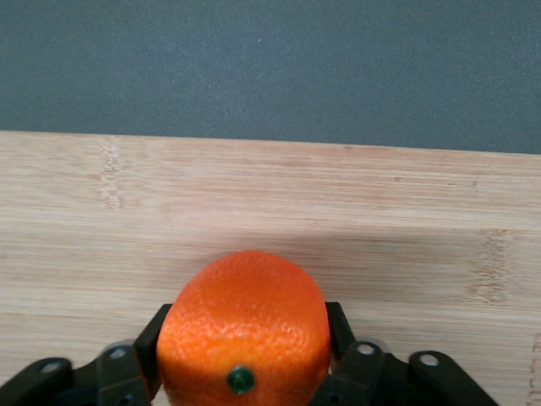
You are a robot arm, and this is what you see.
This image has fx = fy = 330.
Query: Find the distance between the board at 271,203 and the camera.
Result: The camera sees the board at 271,203 at a depth of 15.9 centimeters.
Query: Find the distance between the point at 454,348 and the camera.
Result: The camera sees the point at 454,348 at a depth of 16.6 centimeters.
Query: Find the distance between the point at 92,196 and the camera.
Result: The camera sees the point at 92,196 at a depth of 16.1 centimeters.
Query: Find the distance between the point at 172,100 and the camera.
Result: The camera sees the point at 172,100 at a depth of 16.5 centimeters.
